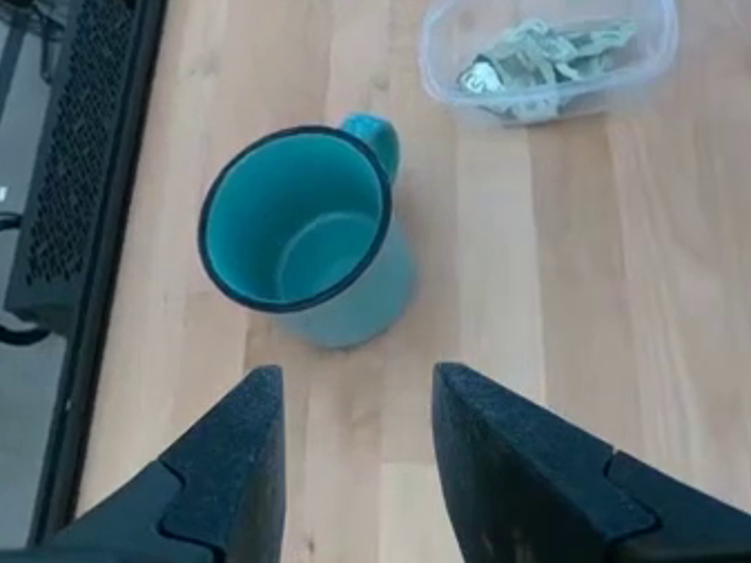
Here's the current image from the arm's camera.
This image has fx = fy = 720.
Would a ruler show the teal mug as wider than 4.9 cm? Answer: Yes.
